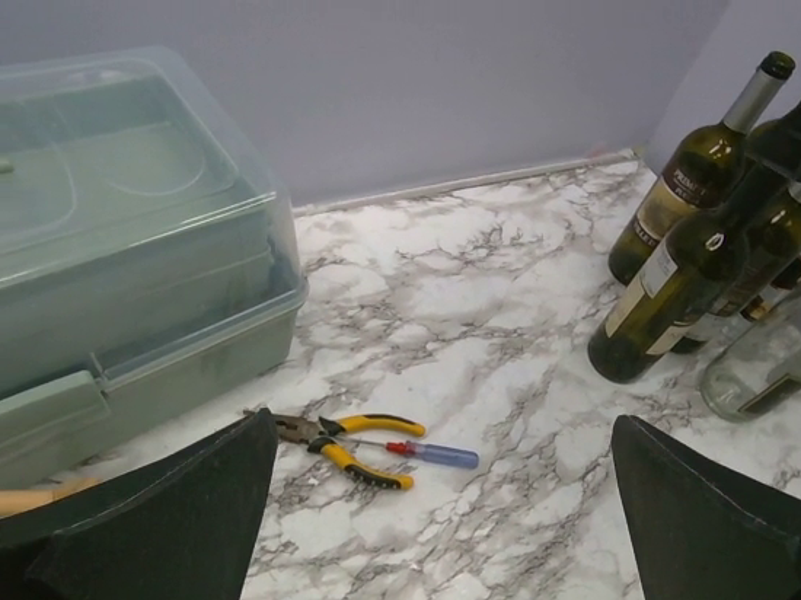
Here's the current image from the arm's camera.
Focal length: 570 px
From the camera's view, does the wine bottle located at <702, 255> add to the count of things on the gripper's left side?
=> No
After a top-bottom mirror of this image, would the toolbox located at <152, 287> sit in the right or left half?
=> Left
